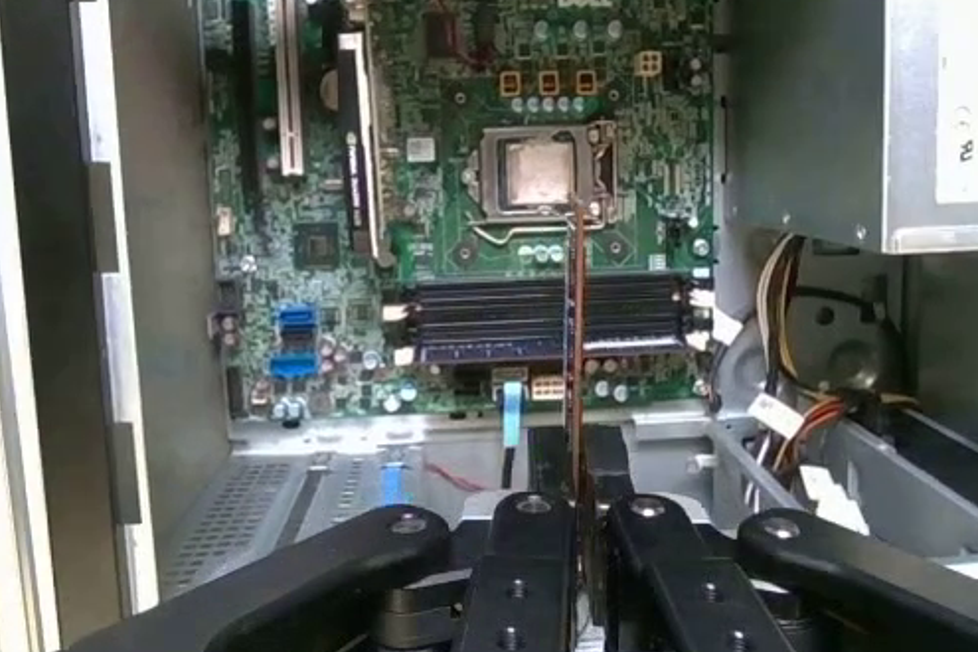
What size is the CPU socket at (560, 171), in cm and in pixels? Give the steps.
Actual size ≈ 7.0 cm
Edge pixels: (471, 171), (613, 171)
Size in pixels = 613 - 471 = 142 px
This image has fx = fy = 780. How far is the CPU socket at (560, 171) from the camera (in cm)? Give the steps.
Distance = focal length × actual size / size in pixels = 780 × 7.0 / 142 = 38.5 cm
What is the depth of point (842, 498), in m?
0.30
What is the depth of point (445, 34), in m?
0.37
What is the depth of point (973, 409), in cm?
34.6
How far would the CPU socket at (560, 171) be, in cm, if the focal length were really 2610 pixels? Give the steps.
Distance = focal length × actual size / size in pixels = 2610 × 7.0 / 142 = 128.7 cm
